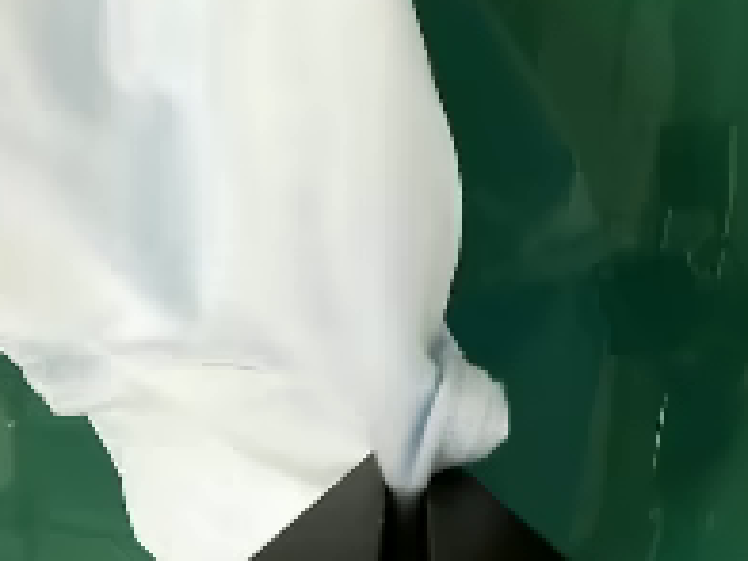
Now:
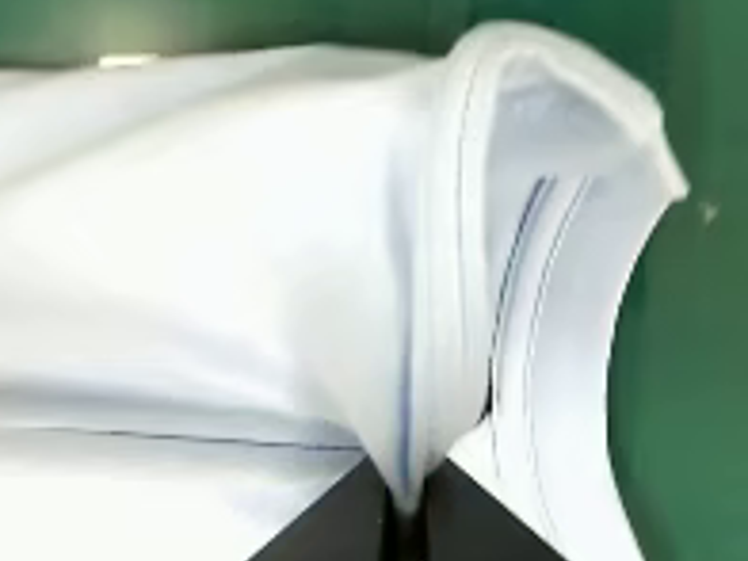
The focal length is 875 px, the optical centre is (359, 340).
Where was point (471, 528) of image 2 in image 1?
on the gripper
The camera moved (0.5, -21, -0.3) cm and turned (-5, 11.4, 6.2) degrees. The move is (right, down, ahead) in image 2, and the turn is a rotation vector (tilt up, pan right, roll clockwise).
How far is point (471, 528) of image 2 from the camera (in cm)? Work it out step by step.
Match in image 1: it moves with the camera, so can't triangulate
Depth by eye ≈ 12.7 cm
